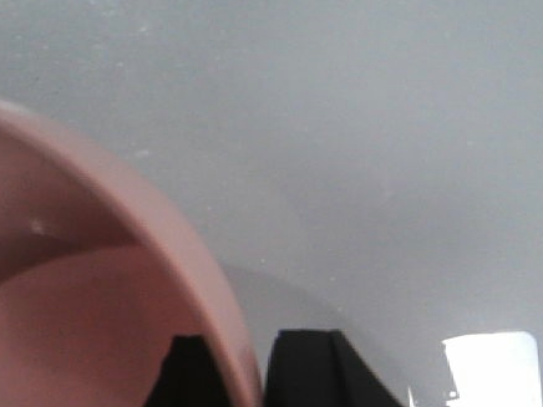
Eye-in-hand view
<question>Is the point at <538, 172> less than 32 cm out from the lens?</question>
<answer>yes</answer>
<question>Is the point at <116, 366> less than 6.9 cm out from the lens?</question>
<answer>no</answer>
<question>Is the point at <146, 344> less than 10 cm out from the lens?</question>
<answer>no</answer>
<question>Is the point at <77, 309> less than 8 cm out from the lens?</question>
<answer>no</answer>
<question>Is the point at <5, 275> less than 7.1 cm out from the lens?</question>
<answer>no</answer>
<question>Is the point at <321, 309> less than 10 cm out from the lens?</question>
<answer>no</answer>
